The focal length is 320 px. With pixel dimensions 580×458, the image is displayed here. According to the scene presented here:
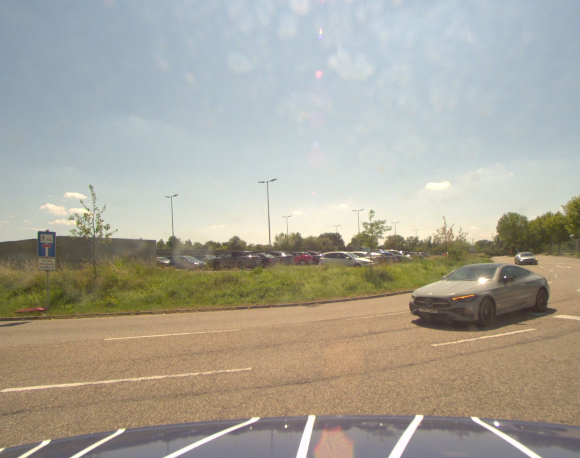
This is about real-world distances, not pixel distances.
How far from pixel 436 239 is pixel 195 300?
23.7 metres

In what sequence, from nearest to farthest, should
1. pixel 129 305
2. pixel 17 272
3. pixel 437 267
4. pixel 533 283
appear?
pixel 533 283 → pixel 129 305 → pixel 17 272 → pixel 437 267

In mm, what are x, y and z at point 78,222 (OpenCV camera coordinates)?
(-8609, -186, 13766)

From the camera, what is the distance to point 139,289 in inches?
547

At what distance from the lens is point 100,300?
13.0m

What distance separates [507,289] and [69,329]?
40.2 feet

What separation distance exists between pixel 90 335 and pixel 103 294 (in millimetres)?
4912

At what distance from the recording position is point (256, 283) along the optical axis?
15095mm

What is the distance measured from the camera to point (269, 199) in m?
38.4

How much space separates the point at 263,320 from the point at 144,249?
14.0 metres

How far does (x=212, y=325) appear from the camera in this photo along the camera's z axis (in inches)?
376

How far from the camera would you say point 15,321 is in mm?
11184

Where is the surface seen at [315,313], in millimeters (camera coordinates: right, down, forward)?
(939, 2954, 10824)

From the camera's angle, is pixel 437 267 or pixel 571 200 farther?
pixel 571 200

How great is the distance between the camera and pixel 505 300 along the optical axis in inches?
287

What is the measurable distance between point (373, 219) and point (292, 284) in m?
6.44

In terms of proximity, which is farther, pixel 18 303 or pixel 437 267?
pixel 437 267

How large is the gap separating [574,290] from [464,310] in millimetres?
11114

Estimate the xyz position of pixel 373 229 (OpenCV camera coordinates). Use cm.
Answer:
(468, 4, 1742)

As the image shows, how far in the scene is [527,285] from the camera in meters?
7.94

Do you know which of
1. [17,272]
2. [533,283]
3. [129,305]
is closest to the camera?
[533,283]

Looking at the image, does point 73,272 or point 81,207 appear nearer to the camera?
point 81,207

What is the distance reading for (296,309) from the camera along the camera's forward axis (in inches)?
482
